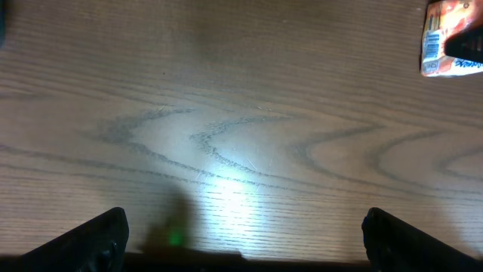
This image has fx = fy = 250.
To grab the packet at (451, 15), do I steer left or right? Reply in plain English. Right for the packet at (451, 15).
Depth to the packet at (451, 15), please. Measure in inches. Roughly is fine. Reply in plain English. It's about 10 inches away.
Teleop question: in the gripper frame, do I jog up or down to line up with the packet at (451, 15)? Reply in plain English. Move up.
